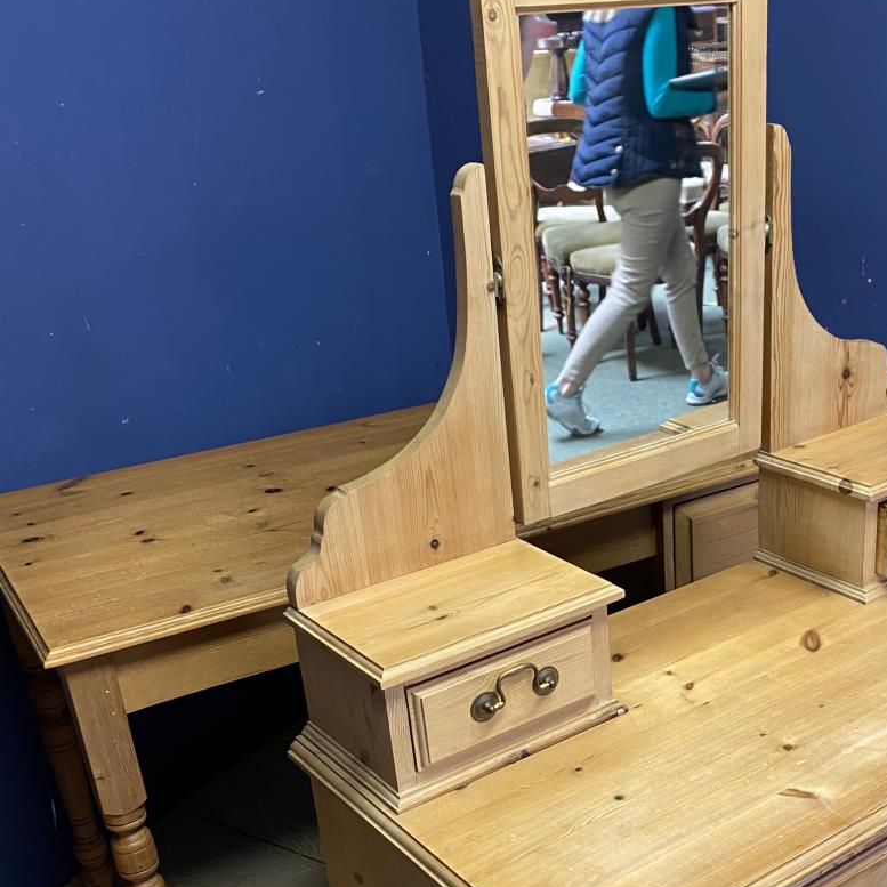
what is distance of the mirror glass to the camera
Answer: Approx. 1.8 m
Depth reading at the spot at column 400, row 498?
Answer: Approx. 1.7 m
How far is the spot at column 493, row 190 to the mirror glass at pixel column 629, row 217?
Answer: Approx. 0.2 m
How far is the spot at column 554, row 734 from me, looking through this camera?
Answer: Approx. 1.8 m
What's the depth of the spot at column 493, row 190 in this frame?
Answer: Approx. 1.7 m
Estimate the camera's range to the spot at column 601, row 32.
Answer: Approx. 1.7 m
